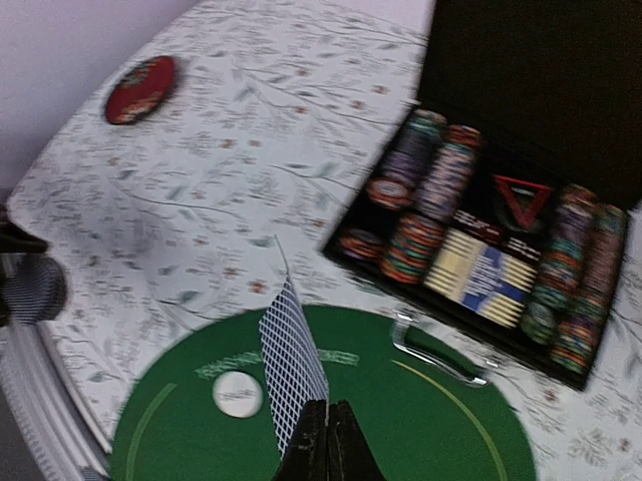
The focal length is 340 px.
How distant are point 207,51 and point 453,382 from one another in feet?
1.997

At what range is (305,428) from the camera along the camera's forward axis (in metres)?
0.075

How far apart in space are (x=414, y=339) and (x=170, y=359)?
0.261 metres

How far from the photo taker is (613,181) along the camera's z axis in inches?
10.70

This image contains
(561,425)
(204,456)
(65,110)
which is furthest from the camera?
(65,110)

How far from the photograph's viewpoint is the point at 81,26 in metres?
0.476

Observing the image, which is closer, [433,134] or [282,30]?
[433,134]

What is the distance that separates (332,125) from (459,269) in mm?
231

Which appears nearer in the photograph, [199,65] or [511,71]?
[511,71]

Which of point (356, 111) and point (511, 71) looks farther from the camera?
point (356, 111)

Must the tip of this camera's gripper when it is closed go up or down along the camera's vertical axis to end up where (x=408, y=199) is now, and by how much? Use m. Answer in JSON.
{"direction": "up", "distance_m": 0.090}

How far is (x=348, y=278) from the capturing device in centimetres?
34.0

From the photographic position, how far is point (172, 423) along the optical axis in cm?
31.1

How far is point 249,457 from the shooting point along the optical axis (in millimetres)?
289

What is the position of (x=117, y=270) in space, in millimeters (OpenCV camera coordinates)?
(-267, 41, 390)

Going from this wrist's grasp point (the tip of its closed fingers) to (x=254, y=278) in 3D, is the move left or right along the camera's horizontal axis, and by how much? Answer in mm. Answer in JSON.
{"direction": "left", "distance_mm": 74}

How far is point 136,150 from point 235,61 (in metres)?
0.209

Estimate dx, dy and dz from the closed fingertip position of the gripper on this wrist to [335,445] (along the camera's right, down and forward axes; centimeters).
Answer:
(0.2, -0.1, -1.9)

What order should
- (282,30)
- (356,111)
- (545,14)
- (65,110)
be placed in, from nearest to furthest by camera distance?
1. (545,14)
2. (356,111)
3. (282,30)
4. (65,110)

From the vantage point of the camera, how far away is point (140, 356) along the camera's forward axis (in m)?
0.345

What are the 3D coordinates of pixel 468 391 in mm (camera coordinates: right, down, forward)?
(137, 143, 280)

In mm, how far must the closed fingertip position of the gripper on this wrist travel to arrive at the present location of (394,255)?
224

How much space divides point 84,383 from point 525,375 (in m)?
0.515

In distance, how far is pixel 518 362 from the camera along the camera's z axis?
0.281 m

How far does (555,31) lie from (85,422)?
67.8 cm

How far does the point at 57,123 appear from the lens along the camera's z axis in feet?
1.854

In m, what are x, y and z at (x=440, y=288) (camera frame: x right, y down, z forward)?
(0.107, 0.045, 0.296)
